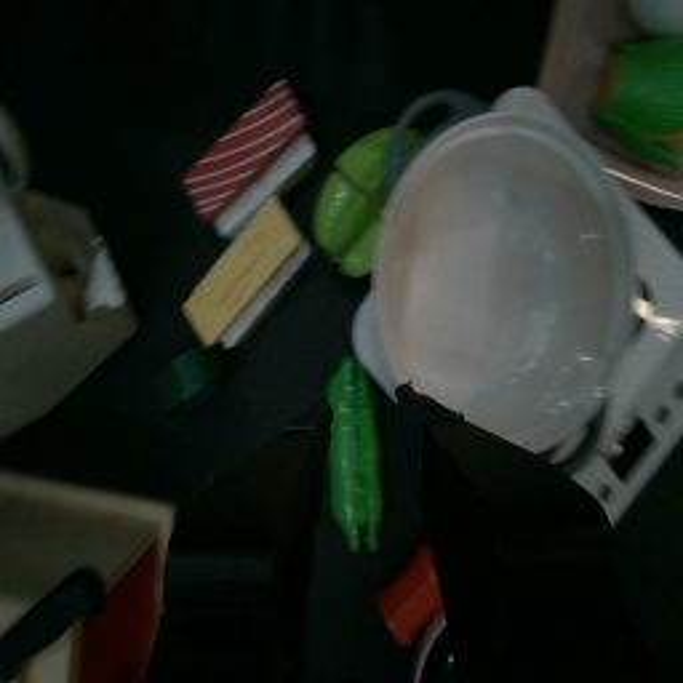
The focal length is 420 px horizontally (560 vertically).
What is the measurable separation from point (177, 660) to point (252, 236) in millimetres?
198

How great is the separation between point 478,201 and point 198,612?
193 mm

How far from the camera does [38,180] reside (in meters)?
0.282

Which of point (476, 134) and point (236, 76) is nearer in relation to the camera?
point (476, 134)

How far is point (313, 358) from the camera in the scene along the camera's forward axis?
0.278 meters

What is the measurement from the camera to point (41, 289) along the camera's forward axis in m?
0.181

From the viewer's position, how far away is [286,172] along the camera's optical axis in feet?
0.827

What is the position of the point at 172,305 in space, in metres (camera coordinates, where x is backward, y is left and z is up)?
(-0.281, 0.115, 0.020)

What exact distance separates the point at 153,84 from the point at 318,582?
274 mm

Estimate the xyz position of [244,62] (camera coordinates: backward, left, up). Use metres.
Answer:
(-0.267, 0.064, 0.137)

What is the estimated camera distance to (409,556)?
282 millimetres

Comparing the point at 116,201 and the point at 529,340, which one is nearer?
the point at 529,340

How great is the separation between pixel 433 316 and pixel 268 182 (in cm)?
11.5

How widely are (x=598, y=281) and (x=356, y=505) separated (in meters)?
0.156

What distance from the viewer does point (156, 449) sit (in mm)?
290

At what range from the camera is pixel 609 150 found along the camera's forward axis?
0.825 ft

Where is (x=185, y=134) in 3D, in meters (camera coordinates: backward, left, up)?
(-0.273, 0.103, 0.104)

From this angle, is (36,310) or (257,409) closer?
(36,310)

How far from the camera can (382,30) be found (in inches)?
10.31

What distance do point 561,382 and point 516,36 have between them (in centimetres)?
16.6

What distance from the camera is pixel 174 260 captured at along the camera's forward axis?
27.9cm
